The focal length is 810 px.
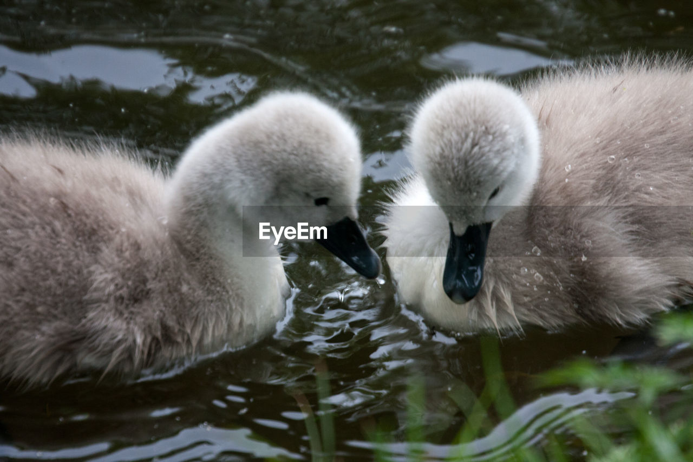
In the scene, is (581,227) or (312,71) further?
(312,71)

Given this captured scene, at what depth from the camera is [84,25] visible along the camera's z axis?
16.6ft

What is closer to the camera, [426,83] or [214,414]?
[214,414]

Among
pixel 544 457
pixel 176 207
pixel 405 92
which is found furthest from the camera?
pixel 405 92

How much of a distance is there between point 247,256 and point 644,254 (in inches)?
64.8

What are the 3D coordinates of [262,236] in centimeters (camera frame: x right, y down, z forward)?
(-35, 2, 333)

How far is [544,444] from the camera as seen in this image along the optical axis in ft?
9.22

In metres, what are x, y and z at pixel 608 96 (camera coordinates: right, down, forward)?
(1.18, -0.61, 3.64)

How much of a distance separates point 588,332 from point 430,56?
7.46 ft

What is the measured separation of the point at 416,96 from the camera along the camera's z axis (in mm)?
4805

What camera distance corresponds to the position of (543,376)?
10.4 feet

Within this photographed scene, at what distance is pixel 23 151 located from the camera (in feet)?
11.1

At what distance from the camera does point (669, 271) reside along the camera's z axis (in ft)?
11.1

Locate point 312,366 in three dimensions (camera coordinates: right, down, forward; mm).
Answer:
(-140, 559, 3328)

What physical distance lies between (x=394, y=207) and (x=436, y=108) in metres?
0.87

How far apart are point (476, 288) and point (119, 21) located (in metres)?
3.15

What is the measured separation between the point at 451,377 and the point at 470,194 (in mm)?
765

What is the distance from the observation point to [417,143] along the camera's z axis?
309cm

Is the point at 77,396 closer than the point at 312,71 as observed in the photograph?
Yes

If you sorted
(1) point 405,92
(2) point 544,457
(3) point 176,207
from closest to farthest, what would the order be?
(2) point 544,457
(3) point 176,207
(1) point 405,92

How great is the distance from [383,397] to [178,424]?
30.9 inches

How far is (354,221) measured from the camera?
10.8 ft

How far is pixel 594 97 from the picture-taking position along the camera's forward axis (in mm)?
3658
